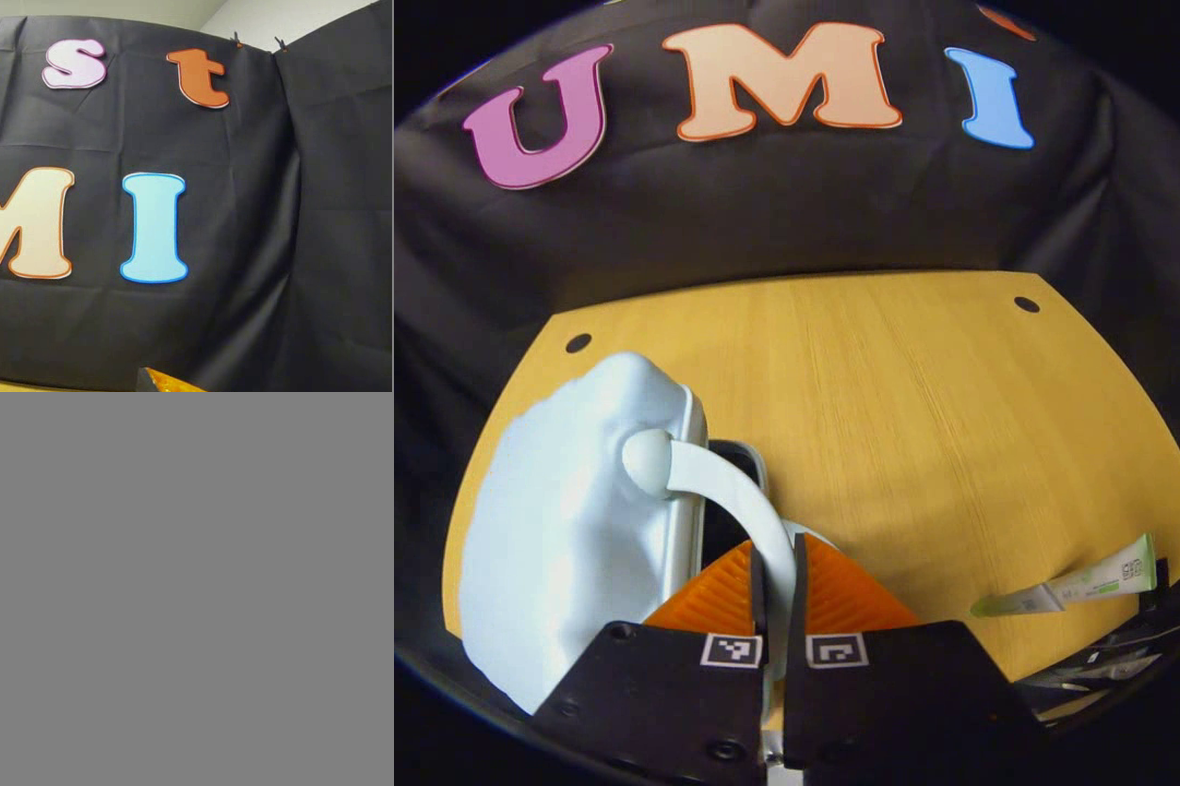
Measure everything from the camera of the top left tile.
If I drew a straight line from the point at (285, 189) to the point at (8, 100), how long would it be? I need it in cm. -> Looks like 87.1 cm.
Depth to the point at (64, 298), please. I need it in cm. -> Approximately 60.8 cm.
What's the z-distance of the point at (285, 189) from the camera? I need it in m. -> It's 0.943 m away.
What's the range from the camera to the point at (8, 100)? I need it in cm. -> Depth: 68.7 cm.
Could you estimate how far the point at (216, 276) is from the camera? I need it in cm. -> Looks like 76.8 cm.
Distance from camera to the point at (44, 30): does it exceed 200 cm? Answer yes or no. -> No
